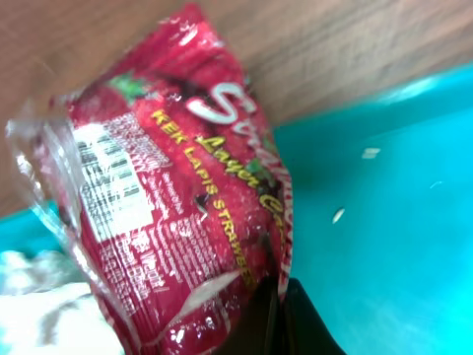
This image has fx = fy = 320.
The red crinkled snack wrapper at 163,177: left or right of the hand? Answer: For the red crinkled snack wrapper at 163,177, it's left.
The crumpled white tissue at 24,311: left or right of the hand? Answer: For the crumpled white tissue at 24,311, it's left.
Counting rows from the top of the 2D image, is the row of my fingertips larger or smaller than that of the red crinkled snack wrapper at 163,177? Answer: The row number is larger for the fingertips.
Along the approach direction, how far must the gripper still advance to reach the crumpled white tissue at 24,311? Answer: Around 0.05 metres forward.
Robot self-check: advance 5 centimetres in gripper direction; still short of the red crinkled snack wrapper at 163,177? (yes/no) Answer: No.
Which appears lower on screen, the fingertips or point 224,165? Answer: The fingertips are lower in the image.
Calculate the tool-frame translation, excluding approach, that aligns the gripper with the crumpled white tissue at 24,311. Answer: Aligning the claw with the crumpled white tissue at 24,311 in the tool frame takes 0.13 metres left and 0.06 metres down.
